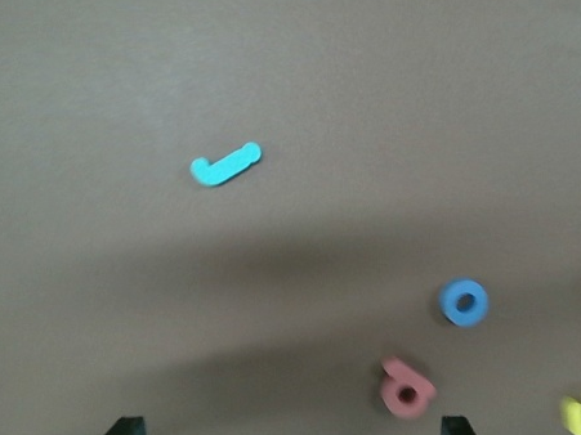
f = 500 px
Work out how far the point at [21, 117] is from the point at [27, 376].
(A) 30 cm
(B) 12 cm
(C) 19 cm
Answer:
B
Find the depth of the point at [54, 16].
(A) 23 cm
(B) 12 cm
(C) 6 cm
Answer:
A
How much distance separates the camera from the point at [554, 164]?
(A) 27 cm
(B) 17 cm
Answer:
A
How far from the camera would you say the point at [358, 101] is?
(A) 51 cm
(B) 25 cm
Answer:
B
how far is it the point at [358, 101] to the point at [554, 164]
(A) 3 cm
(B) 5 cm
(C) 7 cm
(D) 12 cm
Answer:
D
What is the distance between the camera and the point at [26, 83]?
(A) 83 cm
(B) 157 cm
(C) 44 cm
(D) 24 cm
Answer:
D
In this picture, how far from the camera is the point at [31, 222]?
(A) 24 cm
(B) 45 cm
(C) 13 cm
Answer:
A
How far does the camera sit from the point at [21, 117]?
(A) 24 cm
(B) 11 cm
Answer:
A
